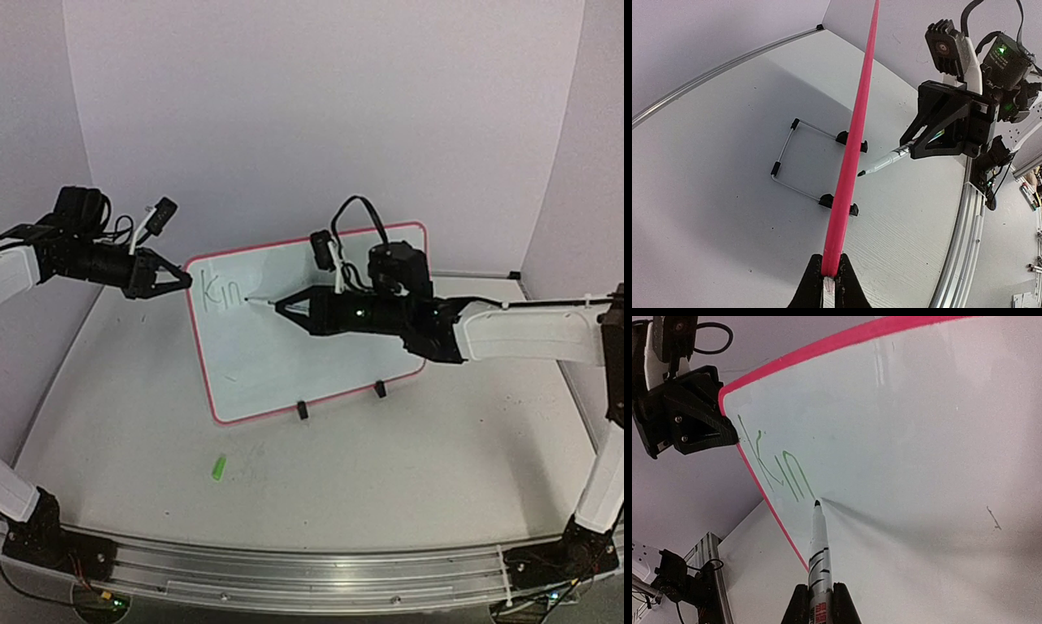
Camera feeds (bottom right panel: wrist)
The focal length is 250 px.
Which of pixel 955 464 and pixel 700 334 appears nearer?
pixel 955 464

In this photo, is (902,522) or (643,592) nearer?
(902,522)

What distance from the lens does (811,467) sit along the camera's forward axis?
0.136 meters

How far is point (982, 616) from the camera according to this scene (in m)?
0.107

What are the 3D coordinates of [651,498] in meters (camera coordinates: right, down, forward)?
(-0.462, 0.072, 0.494)

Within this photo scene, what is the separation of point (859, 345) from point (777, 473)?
4.54 inches

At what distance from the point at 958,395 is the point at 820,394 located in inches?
2.25

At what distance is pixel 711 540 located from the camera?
596 millimetres

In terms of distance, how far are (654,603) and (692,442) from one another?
721 millimetres

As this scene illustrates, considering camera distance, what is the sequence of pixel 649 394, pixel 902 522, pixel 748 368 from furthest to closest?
pixel 748 368 → pixel 649 394 → pixel 902 522

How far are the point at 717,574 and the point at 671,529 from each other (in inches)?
7.47

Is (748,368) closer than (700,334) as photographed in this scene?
No

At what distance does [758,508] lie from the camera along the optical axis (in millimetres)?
612

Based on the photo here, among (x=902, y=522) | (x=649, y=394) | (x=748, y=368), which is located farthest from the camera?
(x=748, y=368)

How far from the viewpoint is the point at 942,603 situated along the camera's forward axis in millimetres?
124

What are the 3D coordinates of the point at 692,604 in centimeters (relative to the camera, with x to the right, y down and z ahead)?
(-31.1, 29.8, 42.2)

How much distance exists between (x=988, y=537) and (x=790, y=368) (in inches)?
4.25

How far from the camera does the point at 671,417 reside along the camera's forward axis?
18.2 cm

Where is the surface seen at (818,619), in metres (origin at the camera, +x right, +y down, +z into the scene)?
(-0.005, 0.049, 0.071)

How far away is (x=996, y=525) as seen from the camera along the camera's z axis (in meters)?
0.076

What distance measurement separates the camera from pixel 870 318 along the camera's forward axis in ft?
2.019

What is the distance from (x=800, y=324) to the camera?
1.756ft
